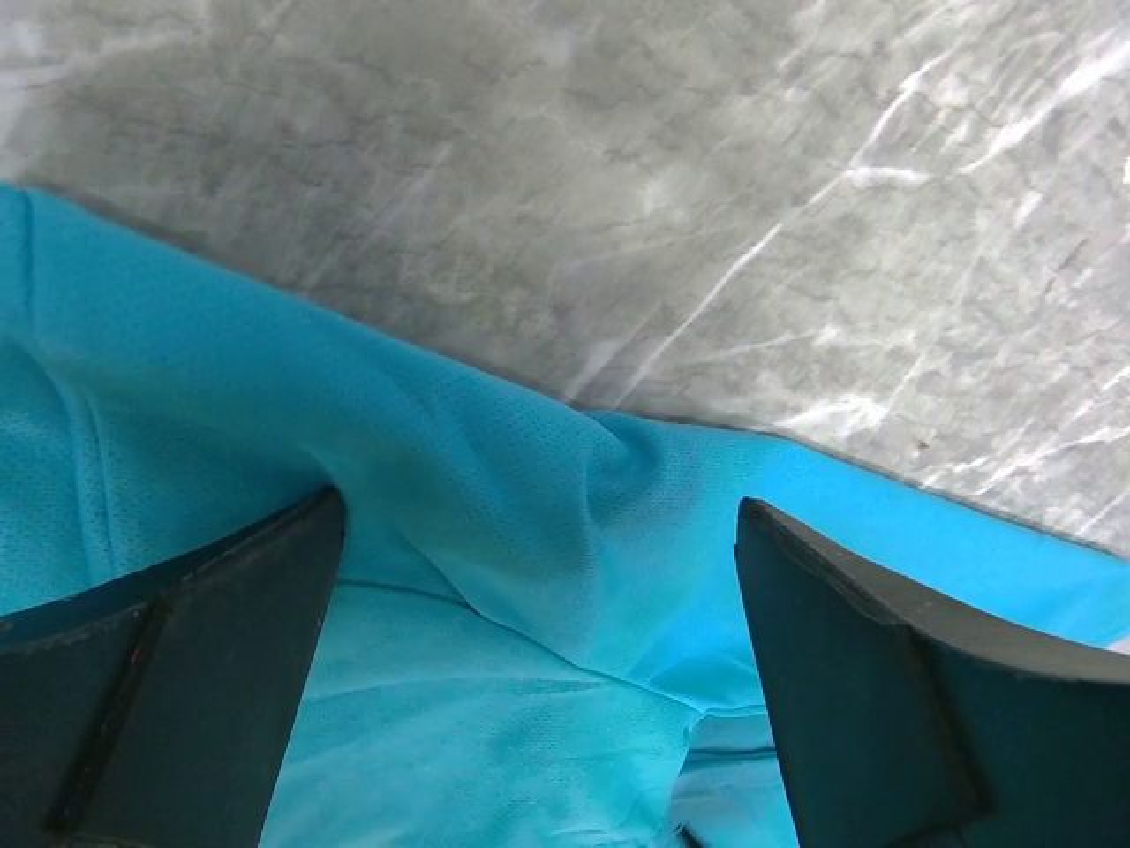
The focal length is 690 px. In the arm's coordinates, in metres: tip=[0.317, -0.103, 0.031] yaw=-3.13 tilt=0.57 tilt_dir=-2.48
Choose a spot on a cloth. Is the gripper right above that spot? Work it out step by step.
Cloth: at (535, 636)
Where the gripper would land: (518, 488)
Offset right in the image ≈ 0.003 m
Offset up in the image ≈ -0.049 m
Image right, in the arm's axes = (cos(yaw), sin(yaw)) = (cos(-3.13), sin(-3.13)) = (-1.000, -0.012)
Image up, in the arm's axes = (-sin(yaw), cos(yaw)) = (0.012, -1.000)
Move = offset right × image right + offset up × image up = 0.003 × (-1.000, -0.012) + (-0.049) × (0.012, -1.000) = (-0.004, 0.049) m
Target = tip + move = (0.317, -0.103) + (-0.004, 0.049) = (0.313, -0.054) m
Distance to move = √((-0.004)² + 0.049²) = 0.049 m
Lined up (within 0.02 m)? 0.049 ≥ 0.02, so no
